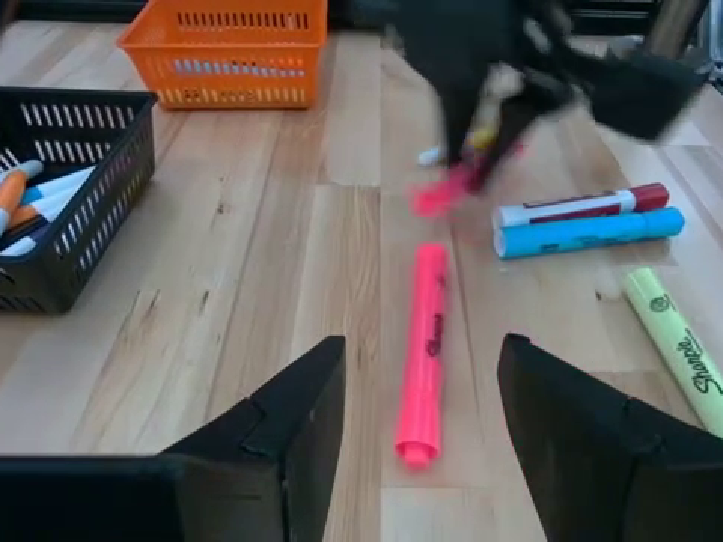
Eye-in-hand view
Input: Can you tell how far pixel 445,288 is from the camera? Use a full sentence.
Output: The z-distance from the camera to pixel 445,288 is 0.266 metres.
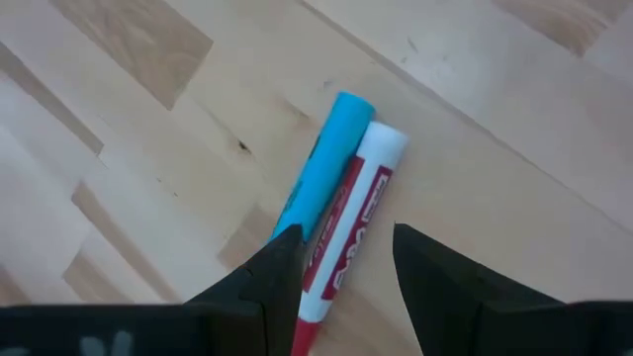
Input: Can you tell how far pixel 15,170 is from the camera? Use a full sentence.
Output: The z-distance from the camera to pixel 15,170 is 0.214 metres.
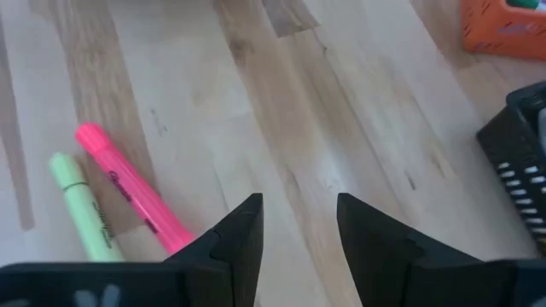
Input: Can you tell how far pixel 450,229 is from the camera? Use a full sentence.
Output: The z-distance from the camera to pixel 450,229 is 0.203 metres.
